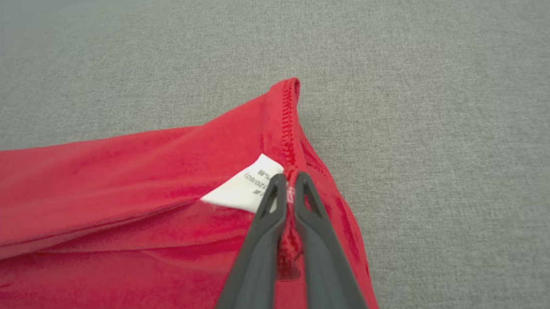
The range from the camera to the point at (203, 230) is fourteen centimetres.
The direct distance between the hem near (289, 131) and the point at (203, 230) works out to seven centimetres.
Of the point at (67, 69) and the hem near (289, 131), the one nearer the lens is the hem near (289, 131).
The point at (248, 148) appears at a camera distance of fifteen centimetres.
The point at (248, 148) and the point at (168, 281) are nine centimetres apart.
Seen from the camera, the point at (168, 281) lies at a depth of thirteen centimetres.
